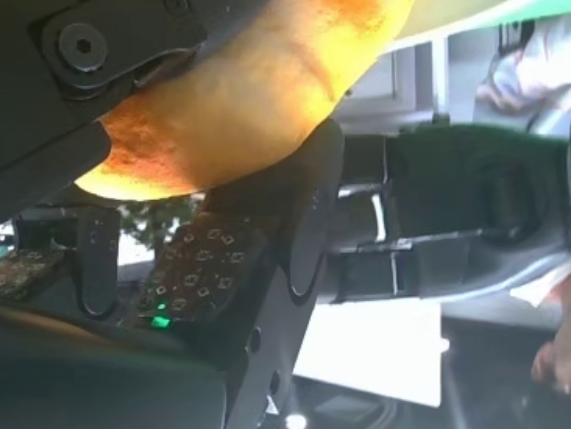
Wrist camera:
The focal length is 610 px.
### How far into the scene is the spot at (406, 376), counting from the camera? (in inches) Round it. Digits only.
91

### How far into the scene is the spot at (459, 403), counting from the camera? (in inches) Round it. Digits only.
172

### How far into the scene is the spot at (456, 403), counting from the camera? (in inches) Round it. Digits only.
172

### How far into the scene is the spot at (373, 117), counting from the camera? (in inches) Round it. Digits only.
79

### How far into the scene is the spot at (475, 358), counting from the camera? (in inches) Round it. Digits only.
197

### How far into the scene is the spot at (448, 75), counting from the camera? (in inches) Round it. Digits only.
80

